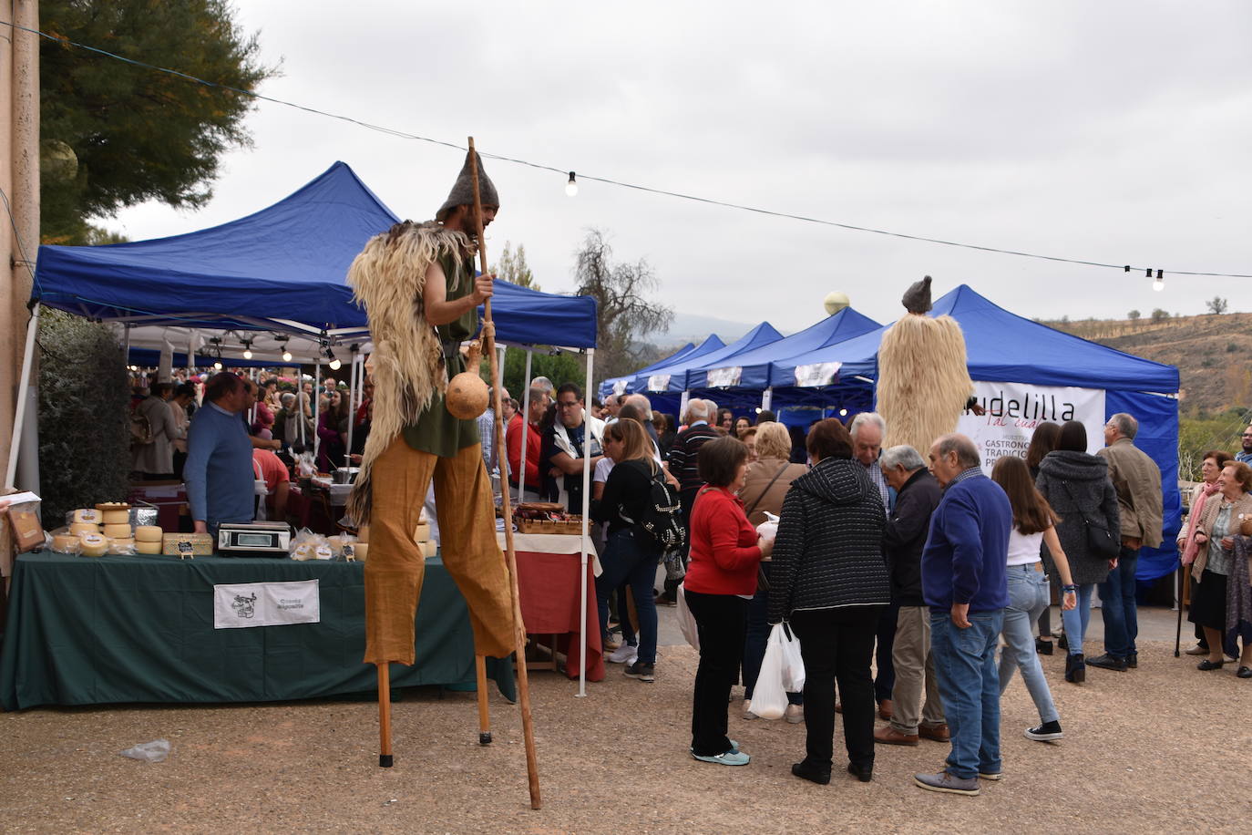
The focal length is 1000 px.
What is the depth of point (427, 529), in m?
5.484
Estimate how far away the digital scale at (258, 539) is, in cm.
512.5
